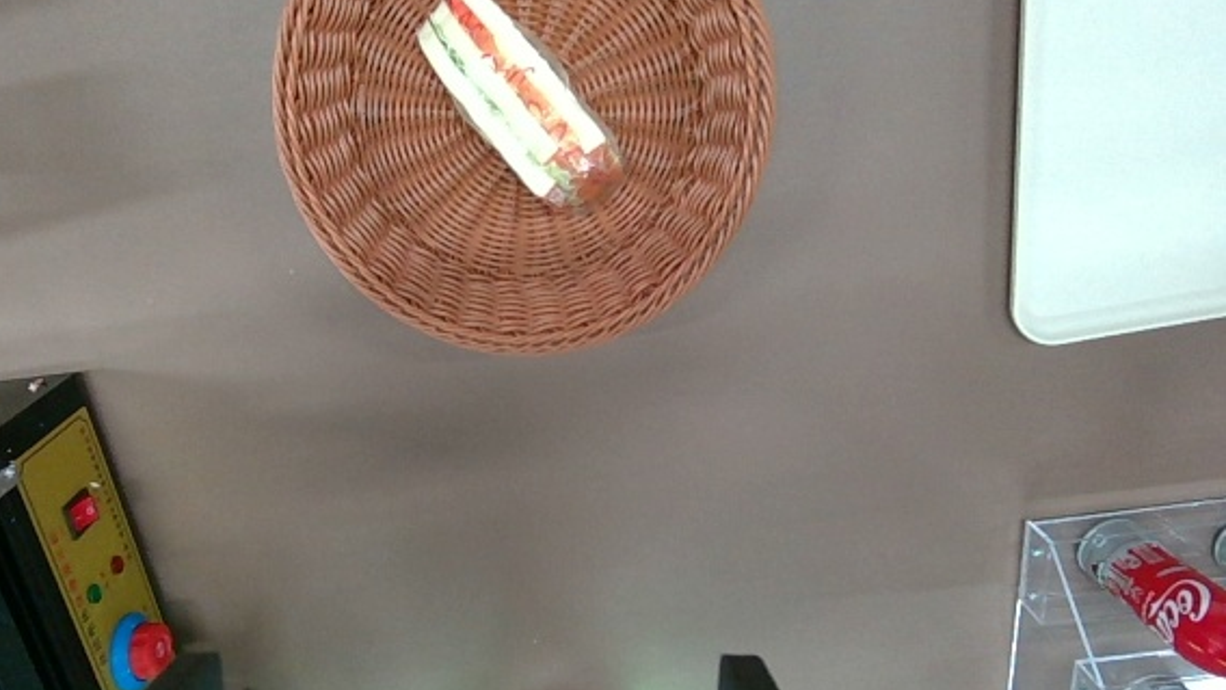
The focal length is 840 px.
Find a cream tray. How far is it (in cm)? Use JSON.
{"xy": [1121, 128], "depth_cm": 54.4}
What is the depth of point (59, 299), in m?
0.587
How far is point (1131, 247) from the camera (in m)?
0.574
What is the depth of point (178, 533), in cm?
66.0
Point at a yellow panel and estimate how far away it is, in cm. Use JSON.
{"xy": [83, 561], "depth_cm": 57.5}
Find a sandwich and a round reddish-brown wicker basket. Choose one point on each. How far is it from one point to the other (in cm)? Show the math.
Sandwich: pixel (515, 91), depth ≈ 44.2 cm
Round reddish-brown wicker basket: pixel (385, 236), depth ≈ 54.8 cm
Offset across the image ≈ 10.4 cm
Depth offset = 54.8 - 44.2 = 10.6 cm
Total distance = √(offset across the image² + depth offset²) = √(10.4² + 10.6²) = 14.8 cm
